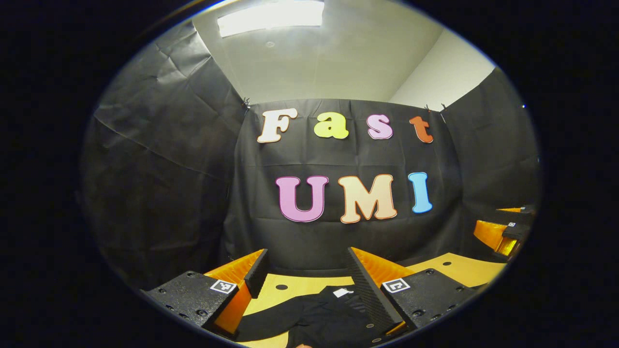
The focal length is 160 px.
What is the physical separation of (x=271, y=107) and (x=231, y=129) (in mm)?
401

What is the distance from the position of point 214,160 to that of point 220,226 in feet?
1.430

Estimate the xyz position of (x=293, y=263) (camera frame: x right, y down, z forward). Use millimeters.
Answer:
(-87, 569, 737)

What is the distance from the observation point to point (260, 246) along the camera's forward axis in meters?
0.785

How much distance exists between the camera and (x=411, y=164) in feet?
2.661

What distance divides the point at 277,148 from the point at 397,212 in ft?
2.830

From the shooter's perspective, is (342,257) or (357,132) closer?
(342,257)

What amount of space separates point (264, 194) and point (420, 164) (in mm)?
1009

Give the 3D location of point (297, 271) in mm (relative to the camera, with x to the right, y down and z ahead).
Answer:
(-65, 625, 719)

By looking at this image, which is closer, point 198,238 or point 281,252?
point 198,238

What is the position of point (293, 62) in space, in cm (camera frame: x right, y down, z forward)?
(-18.6, -152.1, 132.4)

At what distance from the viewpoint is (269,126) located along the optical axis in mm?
1021

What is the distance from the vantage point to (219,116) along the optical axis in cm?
73.4

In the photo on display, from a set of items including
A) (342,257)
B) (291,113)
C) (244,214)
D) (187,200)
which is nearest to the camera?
(187,200)

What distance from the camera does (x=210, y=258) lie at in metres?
0.565

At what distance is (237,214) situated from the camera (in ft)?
2.770

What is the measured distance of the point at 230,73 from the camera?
4.538 feet

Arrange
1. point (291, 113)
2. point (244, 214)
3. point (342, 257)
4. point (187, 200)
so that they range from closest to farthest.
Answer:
point (187, 200) → point (342, 257) → point (244, 214) → point (291, 113)

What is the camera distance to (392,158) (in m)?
0.847

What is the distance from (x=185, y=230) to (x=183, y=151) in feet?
1.244

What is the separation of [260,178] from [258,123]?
49.2 cm

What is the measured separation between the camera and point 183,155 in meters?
0.479

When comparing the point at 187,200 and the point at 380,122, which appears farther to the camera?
the point at 380,122
